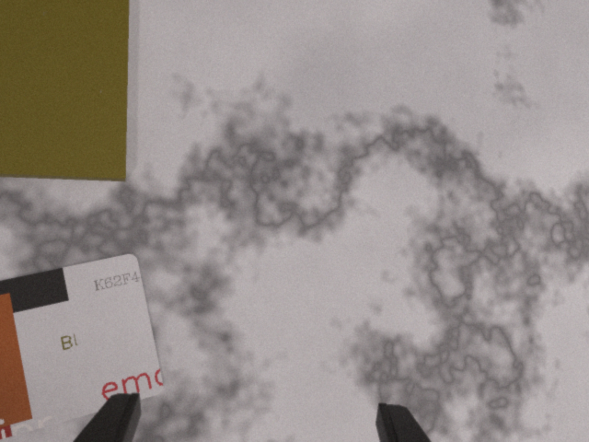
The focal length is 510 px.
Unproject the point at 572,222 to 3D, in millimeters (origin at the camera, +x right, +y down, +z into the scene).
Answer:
(137, 1, 264)

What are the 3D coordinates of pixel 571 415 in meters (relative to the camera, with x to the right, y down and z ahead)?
(0.128, 0.090, 0.248)

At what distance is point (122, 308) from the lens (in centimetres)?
19.0

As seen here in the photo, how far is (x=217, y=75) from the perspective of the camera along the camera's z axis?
0.708 ft

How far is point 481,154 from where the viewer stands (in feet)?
0.830

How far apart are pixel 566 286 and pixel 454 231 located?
6.6 centimetres

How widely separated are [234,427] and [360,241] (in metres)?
0.092

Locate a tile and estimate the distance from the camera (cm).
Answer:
(6,88), 18.3 cm

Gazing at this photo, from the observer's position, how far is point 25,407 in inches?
6.87

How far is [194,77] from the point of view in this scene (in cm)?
21.2

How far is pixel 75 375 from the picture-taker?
181 mm

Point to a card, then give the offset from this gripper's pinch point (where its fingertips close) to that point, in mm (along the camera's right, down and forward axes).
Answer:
[20, 352], offset (-88, -3, 40)

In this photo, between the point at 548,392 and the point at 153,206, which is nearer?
the point at 153,206

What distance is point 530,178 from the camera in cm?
26.0

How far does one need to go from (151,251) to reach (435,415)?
5.50 inches

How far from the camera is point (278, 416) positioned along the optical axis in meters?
0.204

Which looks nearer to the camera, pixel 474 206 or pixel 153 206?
pixel 153 206

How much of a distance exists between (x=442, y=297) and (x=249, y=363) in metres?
0.092
